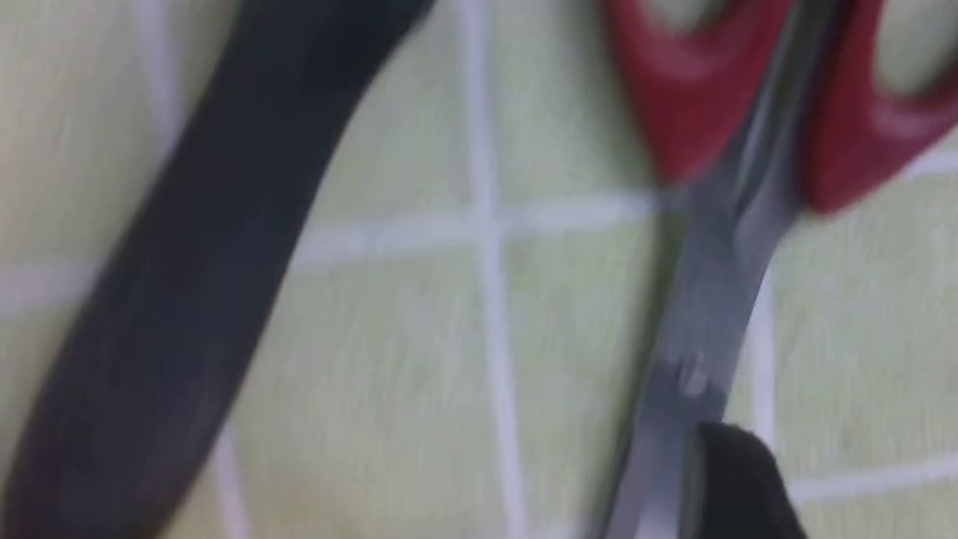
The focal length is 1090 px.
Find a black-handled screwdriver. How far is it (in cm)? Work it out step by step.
Position in the image: (209, 308)
Edge pixels: (121, 241), (270, 314)
Span in pixels = √((270 − 121)² + (314 − 241)²) = 166 px
Physical span ≈ 2.1 cm
Distance from the camera = focal length × physical span / span in pixels = 1090 × 2.1 / 166 = 13.8 cm
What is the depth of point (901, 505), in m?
0.176
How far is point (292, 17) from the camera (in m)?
0.137
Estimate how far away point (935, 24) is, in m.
0.159
